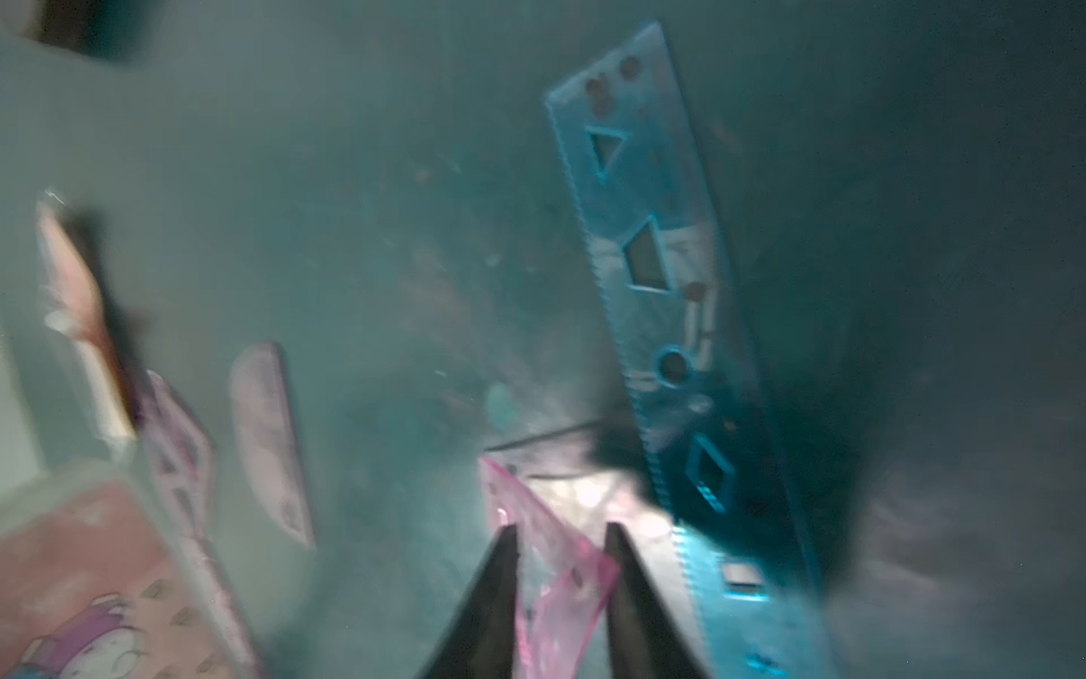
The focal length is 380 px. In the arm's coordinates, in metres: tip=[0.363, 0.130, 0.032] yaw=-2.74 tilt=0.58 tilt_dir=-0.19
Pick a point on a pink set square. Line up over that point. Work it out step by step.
Pink set square: pixel (547, 594)
Going straight down, the gripper lands at: (601, 505)
Offset right in the picture ~ -0.018 m
Offset up in the picture ~ -0.036 m
Picture right, in the arm's axes = (cos(yaw), sin(yaw)) = (cos(-2.74), sin(-2.74)) = (-0.920, -0.391)
Picture up, in the arm's axes = (-sin(yaw), cos(yaw)) = (0.391, -0.920)
Move = offset right * picture right + offset up * picture up = -0.018 * (-0.920, -0.391) + (-0.036) * (0.391, -0.920) = (0.002, 0.040) m
Goal = tip + move = (0.363, 0.130) + (0.002, 0.040) = (0.365, 0.170) m
Distance to move = sqrt(0.002**2 + 0.040**2) = 0.040 m
Already lined up (within 0.02 m)? 0.040 >= 0.02, so no
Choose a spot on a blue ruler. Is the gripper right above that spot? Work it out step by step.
Blue ruler: pixel (651, 235)
Going straight down, the gripper lands at: (601, 505)
Offset right in the picture ~ 0.012 m
Offset up in the picture ~ 0.073 m
Picture right, in the arm's axes = (cos(yaw), sin(yaw)) = (cos(-2.74), sin(-2.74)) = (-0.920, -0.391)
Picture up, in the arm's axes = (-sin(yaw), cos(yaw)) = (0.391, -0.920)
Move = offset right * picture right + offset up * picture up = 0.012 * (-0.920, -0.391) + 0.073 * (0.391, -0.920) = (0.018, -0.072) m
Goal = tip + move = (0.363, 0.130) + (0.018, -0.072) = (0.381, 0.058) m
Distance to move = sqrt(0.018**2 + (-0.072)**2) = 0.074 m
Lined up (within 0.02 m)? 0.074 >= 0.02, so no
